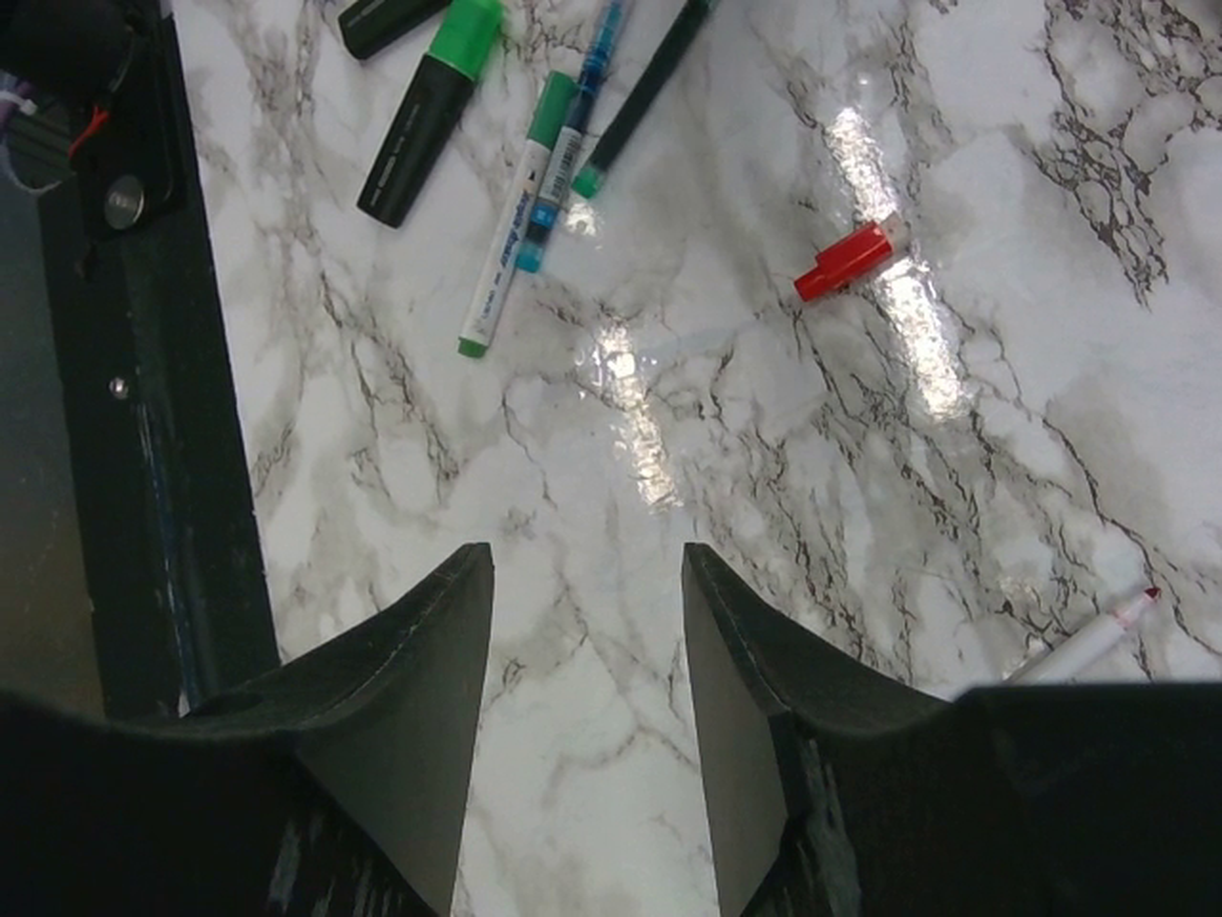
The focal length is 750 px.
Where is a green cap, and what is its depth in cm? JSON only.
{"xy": [468, 33], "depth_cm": 31.7}
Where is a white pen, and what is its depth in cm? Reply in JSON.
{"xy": [562, 86], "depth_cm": 30.6}
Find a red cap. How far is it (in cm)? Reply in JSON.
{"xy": [860, 253], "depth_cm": 25.4}
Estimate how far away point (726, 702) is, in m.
0.092
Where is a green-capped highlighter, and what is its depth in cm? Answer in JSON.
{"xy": [447, 75], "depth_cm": 31.9}
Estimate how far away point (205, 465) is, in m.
0.379
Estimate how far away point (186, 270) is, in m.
0.392
